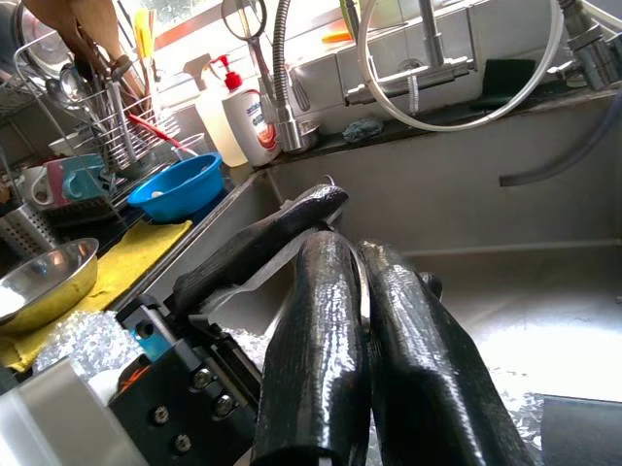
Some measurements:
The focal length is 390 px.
What's nearer the camera in this picture, the spot at x=567, y=375 or the spot at x=80, y=384? Answer in a sentence.
Answer:
The spot at x=80, y=384 is closer.
Camera-to-spot at x=334, y=294 range? Tell me briefly.
Answer:
0.069 m or so.
How far into the scene is the spot at x=196, y=332, counting from the camera? Answer in a sentence.
Answer:
The depth is 0.146 m.
The spot at x=545, y=339 and the spot at x=557, y=263: which is further from the camera? Answer in a sentence.
Answer:
The spot at x=557, y=263 is further away.
What's the straight distance from the spot at x=545, y=339 over to the spot at x=394, y=328? Answer in a sentence.
Answer:
That's roughly 0.516 m.
